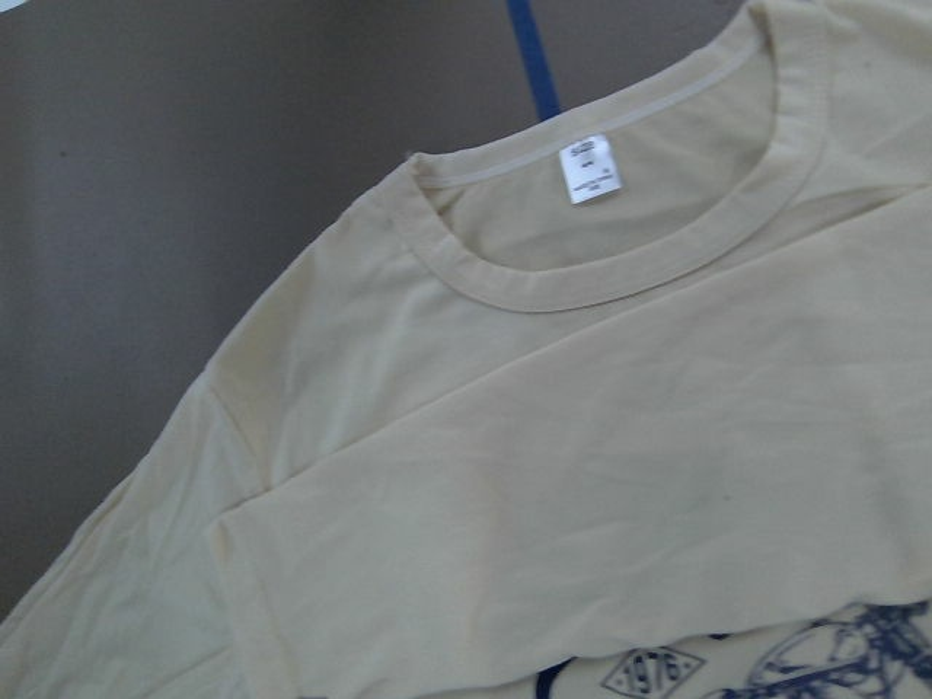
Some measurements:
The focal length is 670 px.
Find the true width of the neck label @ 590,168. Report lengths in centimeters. 2.1
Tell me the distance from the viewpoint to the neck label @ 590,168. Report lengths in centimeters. 28.6
